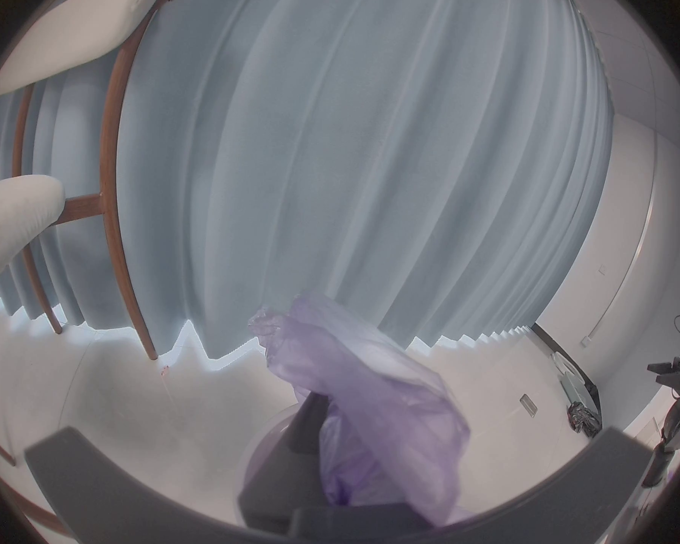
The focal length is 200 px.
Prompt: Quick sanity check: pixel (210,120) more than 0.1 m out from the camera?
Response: Yes

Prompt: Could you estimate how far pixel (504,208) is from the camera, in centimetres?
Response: 50.4 cm

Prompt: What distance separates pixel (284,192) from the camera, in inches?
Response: 13.6 in

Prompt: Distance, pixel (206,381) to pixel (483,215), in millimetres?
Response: 803 mm

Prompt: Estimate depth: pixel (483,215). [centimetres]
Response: 43.2 cm

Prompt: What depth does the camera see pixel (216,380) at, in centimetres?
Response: 38.5 cm

